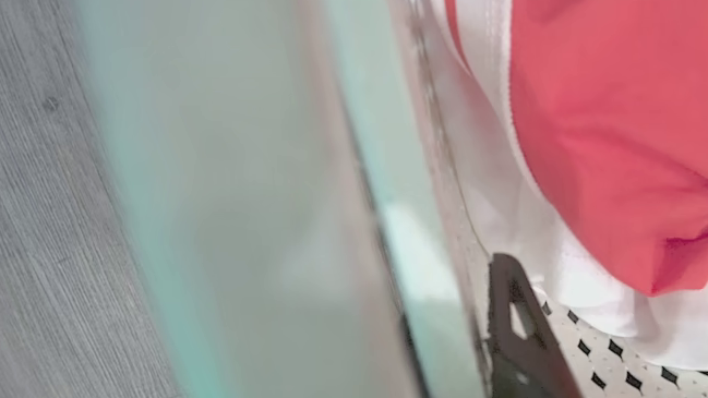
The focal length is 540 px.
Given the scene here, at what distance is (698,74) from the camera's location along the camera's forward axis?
0.10 meters

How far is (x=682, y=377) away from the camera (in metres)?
0.15

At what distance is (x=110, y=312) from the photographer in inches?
18.29

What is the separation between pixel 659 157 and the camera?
11.2 centimetres

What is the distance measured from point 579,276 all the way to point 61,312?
1.447 ft

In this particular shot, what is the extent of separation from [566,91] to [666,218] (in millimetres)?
45

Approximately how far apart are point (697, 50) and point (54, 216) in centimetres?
44.9

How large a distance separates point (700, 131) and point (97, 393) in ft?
1.64

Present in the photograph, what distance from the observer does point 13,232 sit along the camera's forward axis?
0.45 metres

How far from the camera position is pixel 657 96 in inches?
4.09

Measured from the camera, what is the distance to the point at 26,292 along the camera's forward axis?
0.47 m

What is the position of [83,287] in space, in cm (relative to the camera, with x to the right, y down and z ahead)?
(-20.0, 6.7, 46.1)

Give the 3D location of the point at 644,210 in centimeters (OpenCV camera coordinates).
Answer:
(6.8, 0.3, 11.5)

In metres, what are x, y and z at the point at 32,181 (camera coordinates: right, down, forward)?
(-0.223, -0.012, 0.439)

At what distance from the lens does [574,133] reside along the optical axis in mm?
106

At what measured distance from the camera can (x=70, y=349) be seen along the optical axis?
477 millimetres
